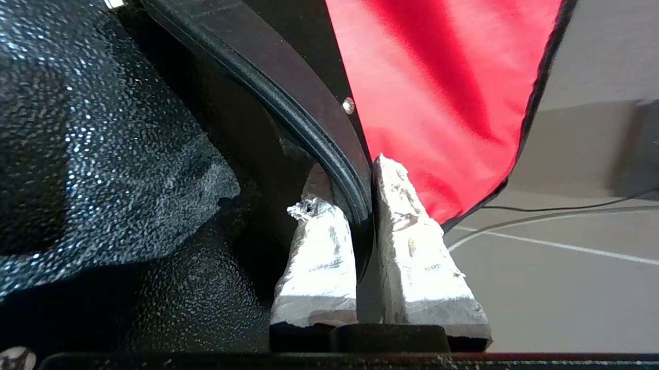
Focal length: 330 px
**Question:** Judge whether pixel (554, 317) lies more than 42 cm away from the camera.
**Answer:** yes

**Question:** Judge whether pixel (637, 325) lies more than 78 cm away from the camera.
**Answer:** no

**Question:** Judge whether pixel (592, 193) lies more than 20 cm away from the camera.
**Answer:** yes

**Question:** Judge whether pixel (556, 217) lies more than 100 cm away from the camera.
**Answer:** no

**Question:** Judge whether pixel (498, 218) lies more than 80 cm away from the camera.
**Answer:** no

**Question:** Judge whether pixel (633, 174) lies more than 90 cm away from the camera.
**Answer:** no

